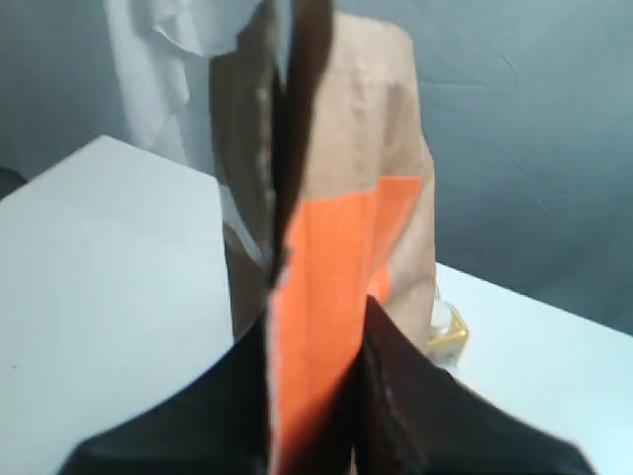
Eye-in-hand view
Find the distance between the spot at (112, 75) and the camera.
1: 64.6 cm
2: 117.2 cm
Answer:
2
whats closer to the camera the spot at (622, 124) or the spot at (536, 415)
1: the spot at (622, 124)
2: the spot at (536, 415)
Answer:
2
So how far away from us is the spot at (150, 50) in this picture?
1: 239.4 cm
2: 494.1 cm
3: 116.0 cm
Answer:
3
